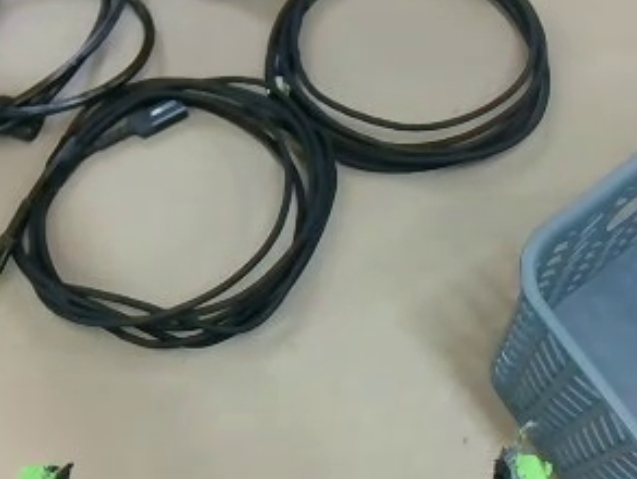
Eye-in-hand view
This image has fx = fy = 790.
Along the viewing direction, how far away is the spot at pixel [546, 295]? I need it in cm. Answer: 35 cm
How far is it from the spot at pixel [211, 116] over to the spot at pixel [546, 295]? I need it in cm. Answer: 22 cm
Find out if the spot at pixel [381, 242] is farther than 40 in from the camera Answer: No
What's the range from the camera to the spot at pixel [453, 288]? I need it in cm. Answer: 41 cm
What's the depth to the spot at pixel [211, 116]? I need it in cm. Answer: 45 cm
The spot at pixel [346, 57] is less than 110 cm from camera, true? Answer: Yes
